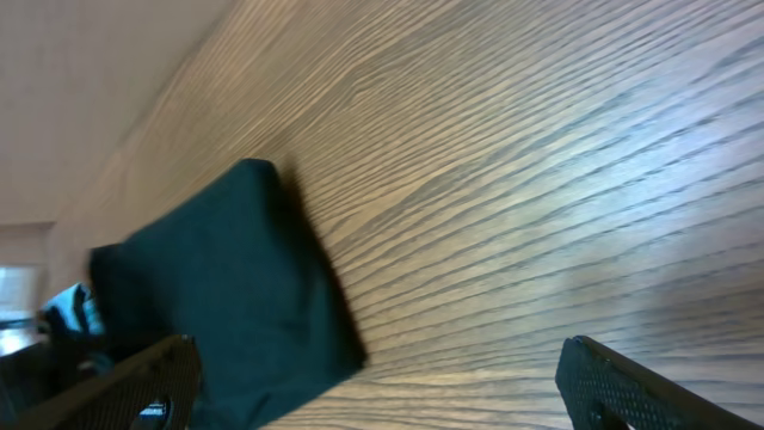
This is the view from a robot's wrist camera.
> Is the gap between the fingertips and the dark fabric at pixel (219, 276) smaller than 50cm?
Yes
